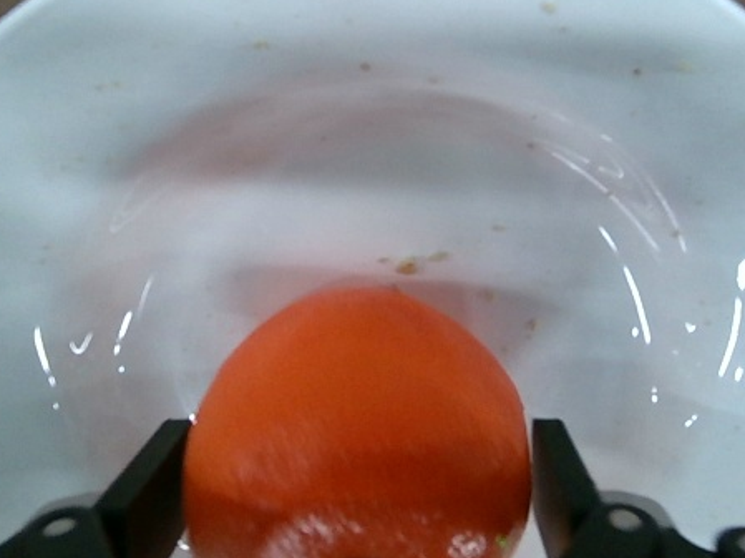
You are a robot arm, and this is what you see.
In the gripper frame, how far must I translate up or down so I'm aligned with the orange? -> You need 0.030 m up.
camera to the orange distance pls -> I'd say 0.119 m.
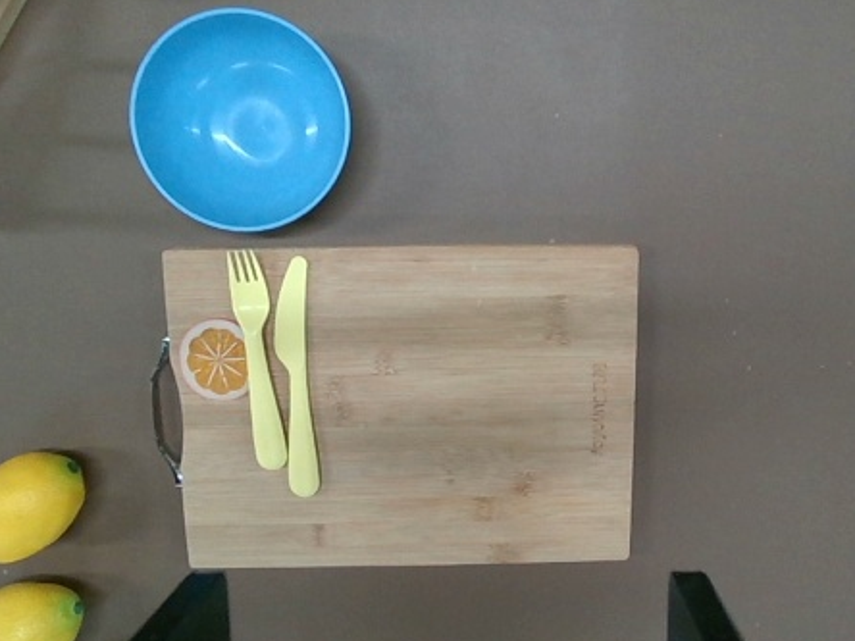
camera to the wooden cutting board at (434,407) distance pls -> I'd say 0.535 m.
